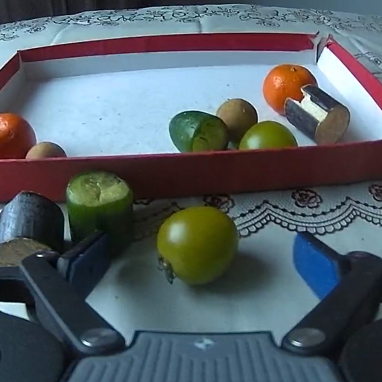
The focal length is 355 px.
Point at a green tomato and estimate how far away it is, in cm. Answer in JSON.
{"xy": [268, 136], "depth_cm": 20.0}
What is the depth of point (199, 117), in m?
0.22
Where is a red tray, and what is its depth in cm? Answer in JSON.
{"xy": [176, 176], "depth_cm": 18.7}
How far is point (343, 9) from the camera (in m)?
1.06
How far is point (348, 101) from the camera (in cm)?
29.6
